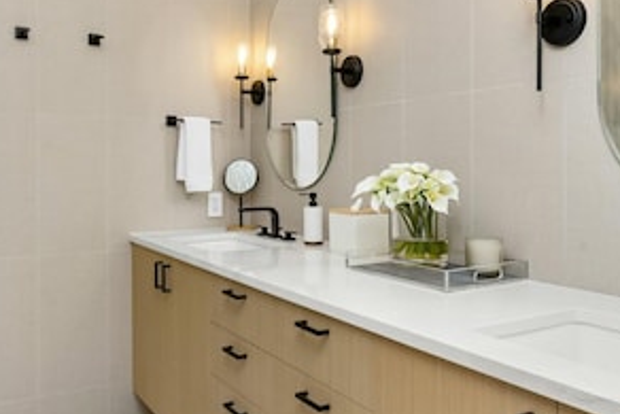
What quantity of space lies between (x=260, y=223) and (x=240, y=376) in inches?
49.0

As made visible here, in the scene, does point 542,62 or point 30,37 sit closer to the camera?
point 542,62

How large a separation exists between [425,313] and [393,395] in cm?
18

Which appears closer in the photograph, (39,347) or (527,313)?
(527,313)

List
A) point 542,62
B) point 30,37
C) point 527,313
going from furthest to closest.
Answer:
1. point 30,37
2. point 542,62
3. point 527,313

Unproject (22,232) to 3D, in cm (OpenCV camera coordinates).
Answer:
(-121, 10, 261)

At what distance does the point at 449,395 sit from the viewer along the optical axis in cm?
120

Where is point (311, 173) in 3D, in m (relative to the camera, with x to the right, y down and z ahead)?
(0.00, -0.15, 2.71)

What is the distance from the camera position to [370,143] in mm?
2379

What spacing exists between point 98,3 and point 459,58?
5.40 feet

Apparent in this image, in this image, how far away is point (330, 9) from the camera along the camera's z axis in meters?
2.51

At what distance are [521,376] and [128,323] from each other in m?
2.20

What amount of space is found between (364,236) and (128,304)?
1318 millimetres

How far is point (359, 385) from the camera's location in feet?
4.69

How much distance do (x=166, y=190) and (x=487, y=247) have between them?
1643mm

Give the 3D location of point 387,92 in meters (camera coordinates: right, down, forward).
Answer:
(0.27, -0.41, 2.29)

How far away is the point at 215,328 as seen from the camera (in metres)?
2.11

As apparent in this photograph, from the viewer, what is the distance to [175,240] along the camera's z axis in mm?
2697

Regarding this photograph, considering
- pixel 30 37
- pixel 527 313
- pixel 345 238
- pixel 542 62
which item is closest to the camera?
pixel 527 313

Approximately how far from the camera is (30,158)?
8.56 feet

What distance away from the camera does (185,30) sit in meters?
2.97

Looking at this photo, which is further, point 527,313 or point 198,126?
point 198,126

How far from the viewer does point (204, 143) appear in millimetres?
2951
